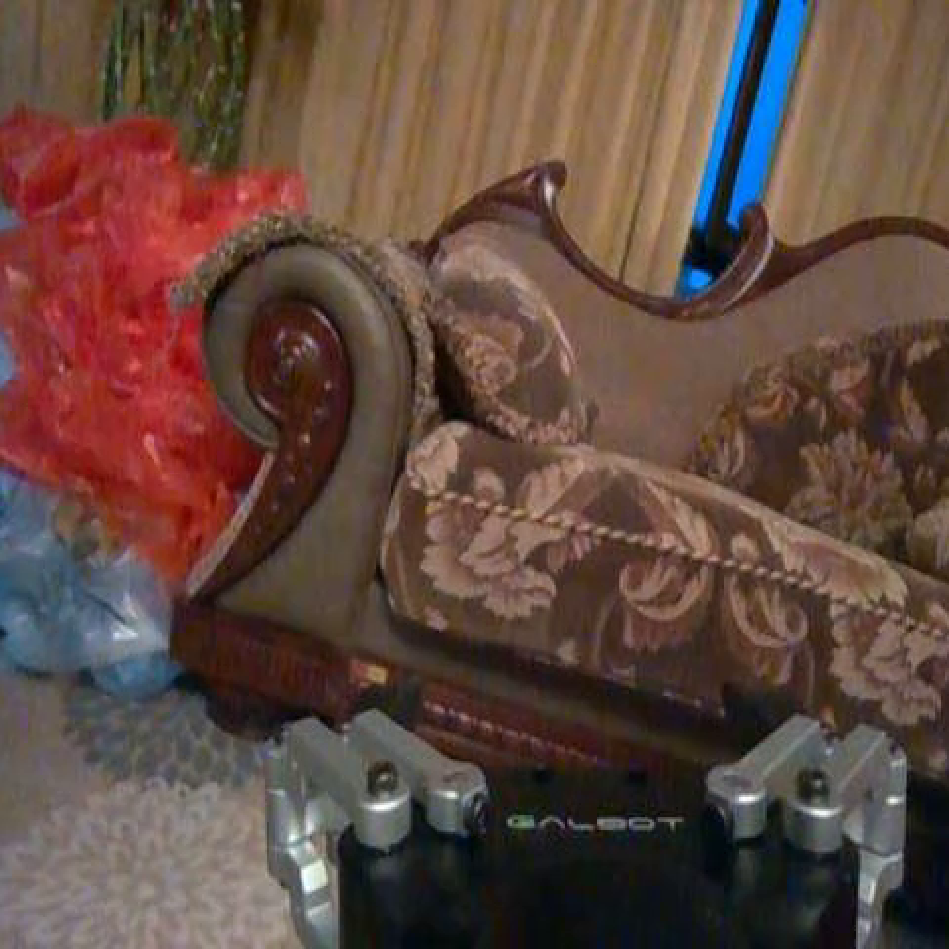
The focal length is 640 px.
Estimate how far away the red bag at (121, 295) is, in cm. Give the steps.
Real size ≈ 66.0 cm
Edges: (85, 497), (154, 120)
Apparent size = √((154 − 85)² + (497 − 120)²) = 383 px
Depth = focal length × real size / apparent size = 640 × 66.0 / 383 = 110.3 cm
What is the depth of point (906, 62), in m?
2.29
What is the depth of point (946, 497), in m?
1.57
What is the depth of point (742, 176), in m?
2.46
